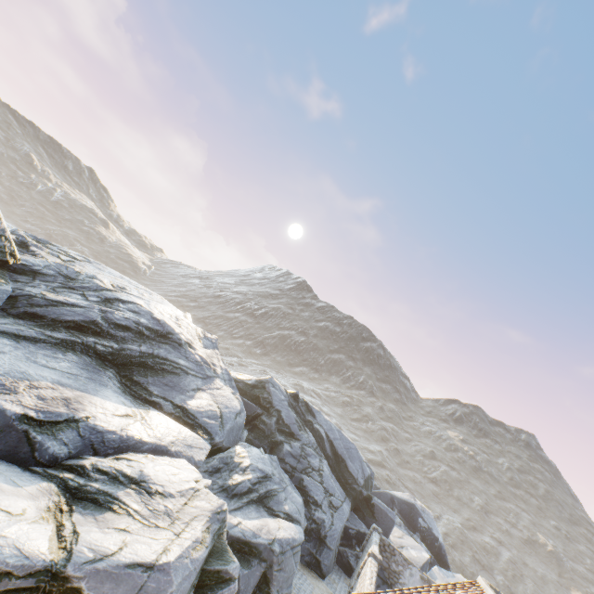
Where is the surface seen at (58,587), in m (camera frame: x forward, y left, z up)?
(5.46, 4.38, -5.34)

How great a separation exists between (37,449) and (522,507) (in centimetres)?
9832

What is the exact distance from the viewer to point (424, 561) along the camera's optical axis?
71.6ft

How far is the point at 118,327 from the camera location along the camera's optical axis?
14.6 m

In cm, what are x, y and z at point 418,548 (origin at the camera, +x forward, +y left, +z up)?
(2322, -947, -1970)

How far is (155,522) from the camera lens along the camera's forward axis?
24.3ft

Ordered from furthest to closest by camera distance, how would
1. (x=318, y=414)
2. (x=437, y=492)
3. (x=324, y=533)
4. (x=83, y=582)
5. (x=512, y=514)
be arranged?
(x=512, y=514)
(x=437, y=492)
(x=318, y=414)
(x=324, y=533)
(x=83, y=582)

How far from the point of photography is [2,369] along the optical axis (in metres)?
9.04

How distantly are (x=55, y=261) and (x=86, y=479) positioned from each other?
14.2m

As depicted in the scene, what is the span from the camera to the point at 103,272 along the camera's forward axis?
62.5 feet

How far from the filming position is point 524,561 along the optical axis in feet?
160

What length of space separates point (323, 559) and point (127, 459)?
47.1ft

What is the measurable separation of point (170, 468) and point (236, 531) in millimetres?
4825

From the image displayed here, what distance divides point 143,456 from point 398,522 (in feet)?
86.8

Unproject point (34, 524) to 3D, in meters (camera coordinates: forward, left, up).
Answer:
(6.17, 5.45, -4.73)

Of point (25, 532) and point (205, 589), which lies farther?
point (205, 589)

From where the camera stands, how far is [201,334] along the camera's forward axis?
21.7 metres

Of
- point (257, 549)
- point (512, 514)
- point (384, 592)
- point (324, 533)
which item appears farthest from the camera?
point (512, 514)

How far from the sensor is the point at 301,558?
16.7 m

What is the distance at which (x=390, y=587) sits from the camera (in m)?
18.8

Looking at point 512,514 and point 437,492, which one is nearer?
point 437,492

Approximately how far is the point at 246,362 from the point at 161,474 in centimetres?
6850

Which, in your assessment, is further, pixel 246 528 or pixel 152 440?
pixel 246 528
